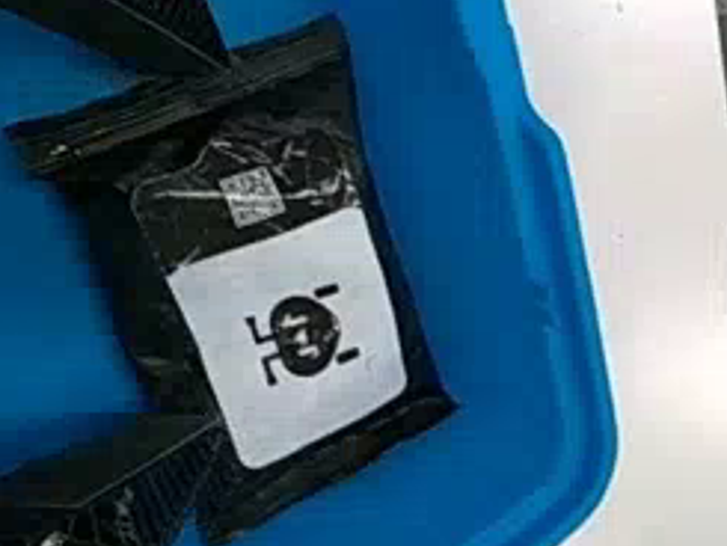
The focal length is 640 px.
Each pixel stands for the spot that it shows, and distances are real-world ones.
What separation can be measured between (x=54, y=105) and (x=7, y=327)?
6.0cm

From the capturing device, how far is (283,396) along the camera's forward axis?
0.652 feet

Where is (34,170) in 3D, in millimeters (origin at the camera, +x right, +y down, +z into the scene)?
(-82, -26, 173)

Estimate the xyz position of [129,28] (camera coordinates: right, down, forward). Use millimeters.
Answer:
(-51, -55, 149)

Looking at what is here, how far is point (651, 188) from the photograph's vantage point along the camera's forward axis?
11.64 inches

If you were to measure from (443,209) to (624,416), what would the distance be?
7.20 inches

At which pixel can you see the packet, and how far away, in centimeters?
[286, 321], 19.4 centimeters

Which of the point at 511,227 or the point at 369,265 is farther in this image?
the point at 369,265

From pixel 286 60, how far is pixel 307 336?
0.268 ft

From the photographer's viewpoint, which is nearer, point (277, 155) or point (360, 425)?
point (277, 155)

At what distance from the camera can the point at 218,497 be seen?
20.0 cm

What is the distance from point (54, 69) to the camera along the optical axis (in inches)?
7.07

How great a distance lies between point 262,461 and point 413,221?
8.8 centimetres

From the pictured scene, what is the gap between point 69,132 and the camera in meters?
0.173

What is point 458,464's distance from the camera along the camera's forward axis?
21.5cm

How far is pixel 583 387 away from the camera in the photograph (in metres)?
0.192

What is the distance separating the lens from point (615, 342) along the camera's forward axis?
0.989ft
